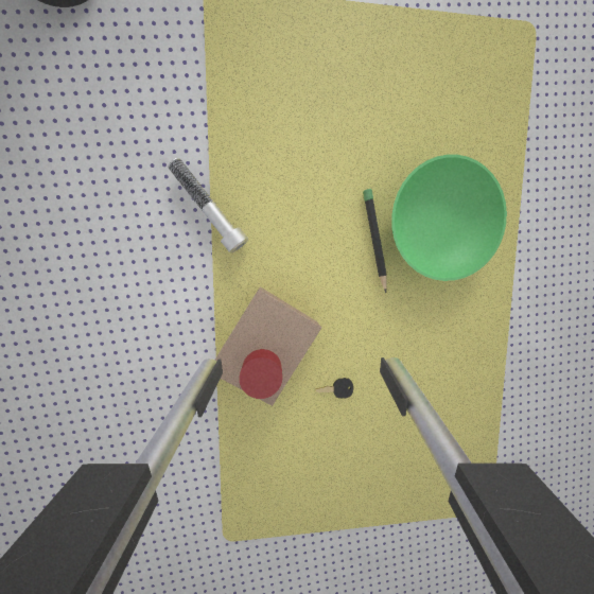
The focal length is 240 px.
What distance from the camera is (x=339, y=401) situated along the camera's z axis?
0.988 feet

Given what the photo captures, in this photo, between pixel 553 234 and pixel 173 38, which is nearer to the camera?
pixel 173 38

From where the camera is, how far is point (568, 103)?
293 mm

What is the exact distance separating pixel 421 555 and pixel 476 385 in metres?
0.253

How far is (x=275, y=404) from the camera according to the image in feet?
0.961

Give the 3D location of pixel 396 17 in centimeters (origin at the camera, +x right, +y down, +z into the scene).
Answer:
(10.6, -29.9, 26.1)

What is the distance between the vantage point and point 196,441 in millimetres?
291

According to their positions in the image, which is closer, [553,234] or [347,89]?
[347,89]

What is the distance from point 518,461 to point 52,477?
59.0 centimetres

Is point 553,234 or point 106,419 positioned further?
point 553,234

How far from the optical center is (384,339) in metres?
0.299

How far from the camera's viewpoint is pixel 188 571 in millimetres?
307

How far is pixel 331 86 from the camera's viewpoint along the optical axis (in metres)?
0.262

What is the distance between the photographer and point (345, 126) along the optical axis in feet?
0.878

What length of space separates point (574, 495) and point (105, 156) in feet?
2.454

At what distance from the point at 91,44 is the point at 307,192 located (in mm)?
250

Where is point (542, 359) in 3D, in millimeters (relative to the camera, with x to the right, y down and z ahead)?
(328, 83, 327)

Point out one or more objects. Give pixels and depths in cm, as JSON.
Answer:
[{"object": "key", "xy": [339, 388], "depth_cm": 29.6}, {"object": "box", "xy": [268, 334], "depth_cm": 24.8}, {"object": "pencil", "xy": [376, 236], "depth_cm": 27.4}, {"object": "cylinder", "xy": [261, 373], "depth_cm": 22.6}, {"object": "bolt", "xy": [208, 207], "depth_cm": 24.3}, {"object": "bowl", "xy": [449, 217], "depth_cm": 28.6}]
